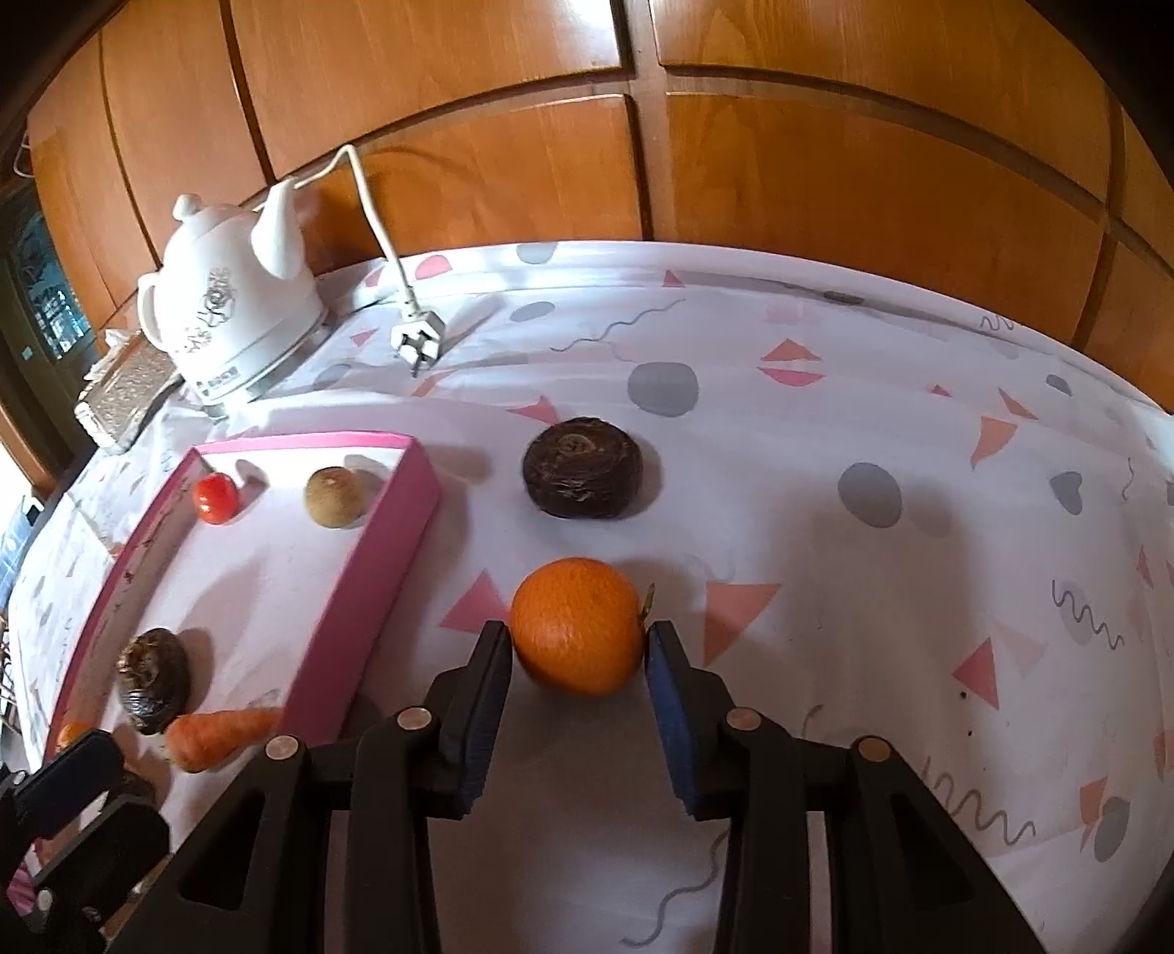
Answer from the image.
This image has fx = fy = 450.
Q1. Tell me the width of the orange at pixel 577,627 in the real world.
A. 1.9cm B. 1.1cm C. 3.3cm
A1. C. 3.3cm

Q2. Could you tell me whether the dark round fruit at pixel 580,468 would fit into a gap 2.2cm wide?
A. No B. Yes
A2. A. No

